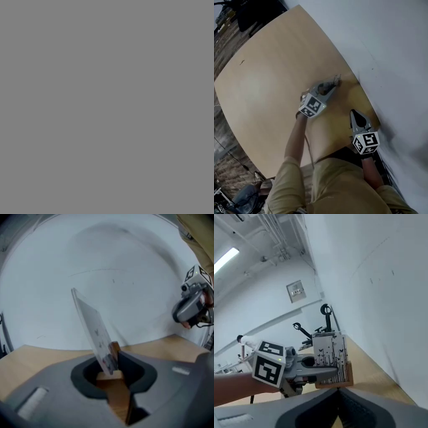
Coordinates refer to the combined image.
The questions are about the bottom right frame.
So how far away from us is the marker cube at (270, 365) in this picture?
Options: 17 cm | 30 cm
17 cm

What's the z-distance of the small wall plaque at (295, 291) from the camera?
Options: 285 cm | 464 cm
285 cm

Is the spot at (361, 386) farther from the camera than the spot at (288, 293)?
Options: No | Yes
No

Quick one: the spot at (398, 330) or the spot at (423, 371), which is farther out from the camera?
Options: the spot at (398, 330) | the spot at (423, 371)
the spot at (398, 330)

Give the 3D distance separating the marker cube at (270, 365) and the small wall plaque at (295, 291).
Options: 568 cm | 76 cm | 149 cm | 291 cm
291 cm

Depth of the spot at (326, 342) from the viewer?
Options: 42 cm | 22 cm
22 cm

